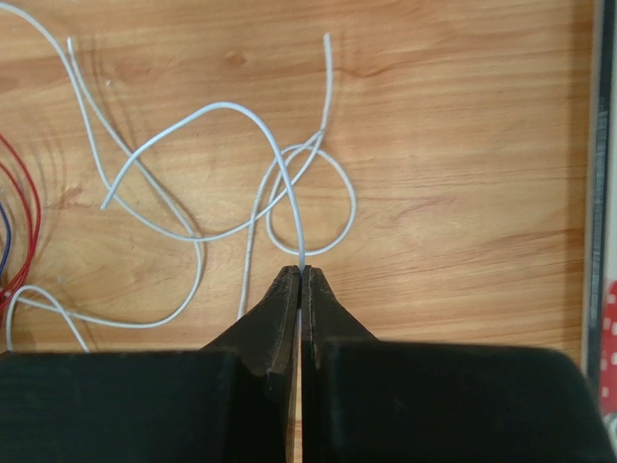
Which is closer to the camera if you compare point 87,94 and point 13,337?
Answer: Point 87,94
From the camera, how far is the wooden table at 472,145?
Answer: About 19.5 centimetres
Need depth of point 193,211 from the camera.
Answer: About 20.9 centimetres
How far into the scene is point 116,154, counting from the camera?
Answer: About 20.4 centimetres
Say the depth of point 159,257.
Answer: About 21.5 centimetres
